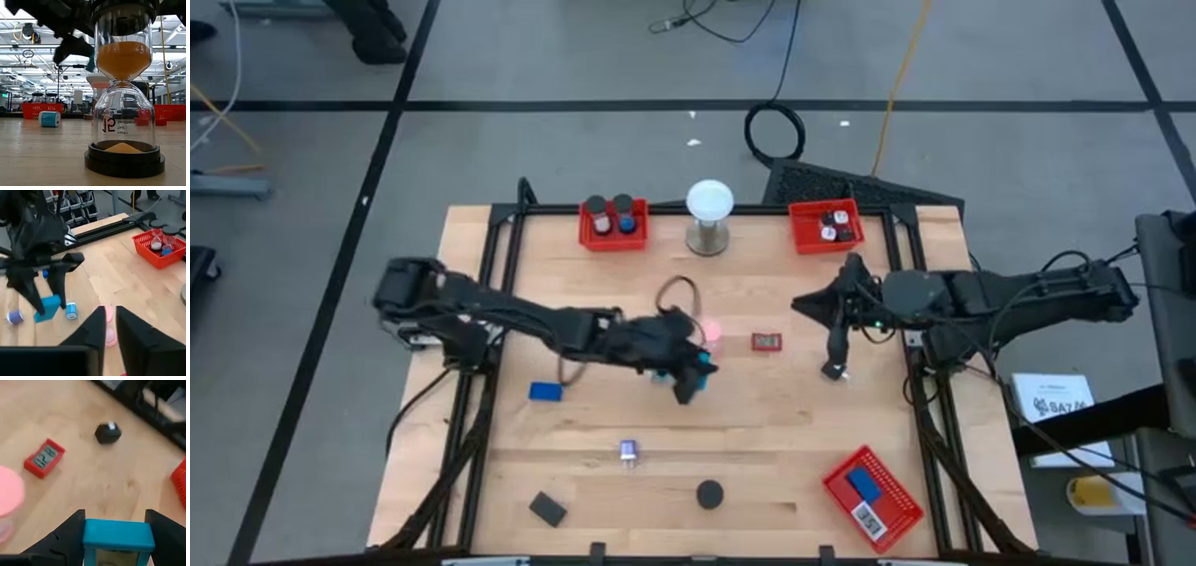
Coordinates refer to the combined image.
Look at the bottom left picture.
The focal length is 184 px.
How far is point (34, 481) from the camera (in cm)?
26.3
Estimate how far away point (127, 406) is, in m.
0.476
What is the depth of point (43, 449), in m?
0.281
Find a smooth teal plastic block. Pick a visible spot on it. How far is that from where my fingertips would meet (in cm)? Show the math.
Where the fingertips would meet: pixel (114, 516), depth ≈ 11.0 cm
Smooth teal plastic block: pixel (118, 536), depth ≈ 8.6 cm
Ahead = object depth − fingertip depth = 8.6 − 11.0 = -2.4 cm
Right of the fingertips ≈ -0.1 cm
Down from the fingertips ≈ 0.5 cm
Straight-line distance = √(ahead² + right² + down²) = √((-2.4)² + (-0.1)² + 0.5²) = 2.5 cm
